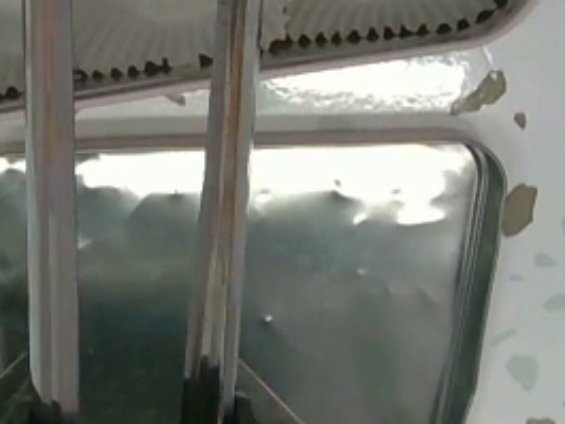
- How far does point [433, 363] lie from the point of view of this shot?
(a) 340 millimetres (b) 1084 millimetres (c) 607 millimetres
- a
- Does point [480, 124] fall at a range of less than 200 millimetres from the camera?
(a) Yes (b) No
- b
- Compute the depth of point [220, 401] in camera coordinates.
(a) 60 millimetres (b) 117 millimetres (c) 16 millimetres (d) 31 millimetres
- b
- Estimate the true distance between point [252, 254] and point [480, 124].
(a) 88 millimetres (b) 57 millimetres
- a
